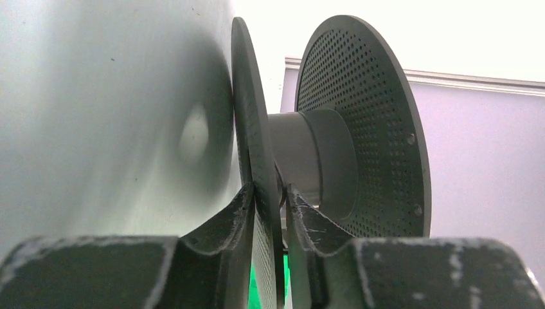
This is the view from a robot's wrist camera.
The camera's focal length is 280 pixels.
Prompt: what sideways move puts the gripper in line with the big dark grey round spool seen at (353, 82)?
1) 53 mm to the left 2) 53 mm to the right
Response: 2

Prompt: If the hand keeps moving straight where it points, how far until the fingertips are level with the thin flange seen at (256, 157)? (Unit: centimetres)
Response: 0.6 cm

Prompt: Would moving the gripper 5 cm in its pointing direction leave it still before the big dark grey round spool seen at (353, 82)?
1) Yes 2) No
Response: 1

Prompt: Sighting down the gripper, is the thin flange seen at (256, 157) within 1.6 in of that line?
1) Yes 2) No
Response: 1

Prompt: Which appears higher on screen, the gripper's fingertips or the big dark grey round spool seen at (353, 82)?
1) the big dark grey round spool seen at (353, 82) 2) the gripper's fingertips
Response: 1

